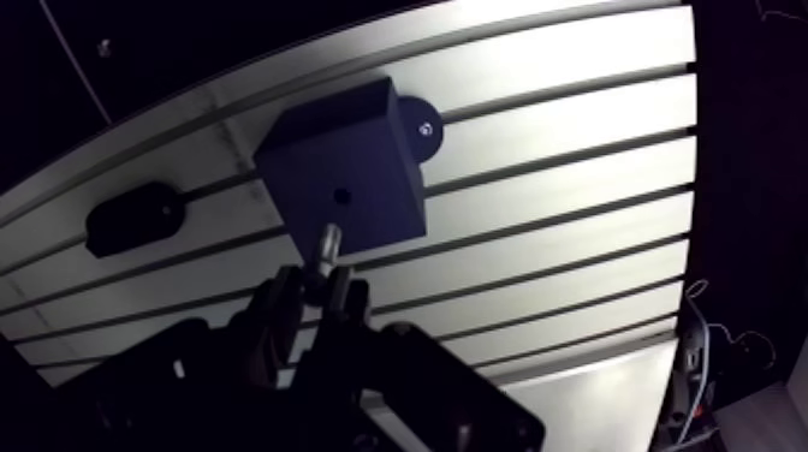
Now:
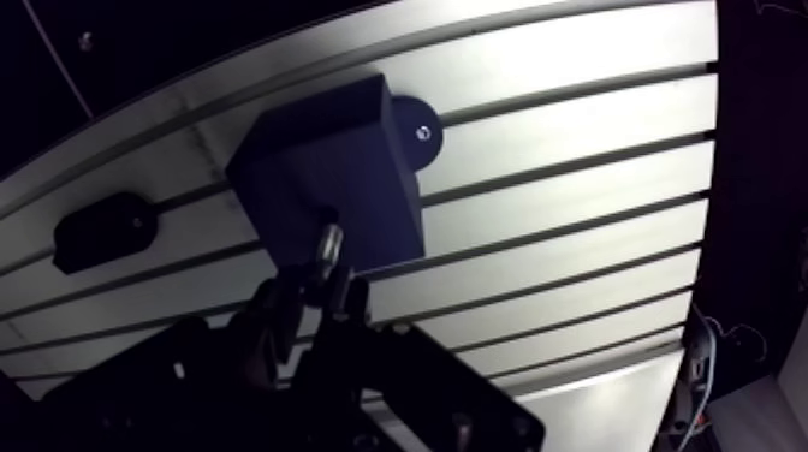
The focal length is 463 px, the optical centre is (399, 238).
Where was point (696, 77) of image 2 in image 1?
[676, 77]
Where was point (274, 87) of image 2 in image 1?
[294, 88]
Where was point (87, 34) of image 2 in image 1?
[106, 41]
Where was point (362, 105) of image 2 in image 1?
[372, 103]
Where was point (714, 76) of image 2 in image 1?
[693, 75]
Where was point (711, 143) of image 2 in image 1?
[693, 138]
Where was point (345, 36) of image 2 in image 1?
[356, 44]
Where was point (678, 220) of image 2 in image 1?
[665, 211]
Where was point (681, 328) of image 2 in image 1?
[673, 318]
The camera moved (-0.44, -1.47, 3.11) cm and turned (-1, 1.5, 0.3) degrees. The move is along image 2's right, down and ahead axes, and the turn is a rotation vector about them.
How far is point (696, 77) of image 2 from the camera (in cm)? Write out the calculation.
In image 1: (676, 77)
Lens distortion: too large to triangulate
Depth ≈ 23.5 cm
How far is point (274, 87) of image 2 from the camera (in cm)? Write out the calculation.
In image 1: (294, 88)
Lens distortion: too large to triangulate
Depth ≈ 24.6 cm
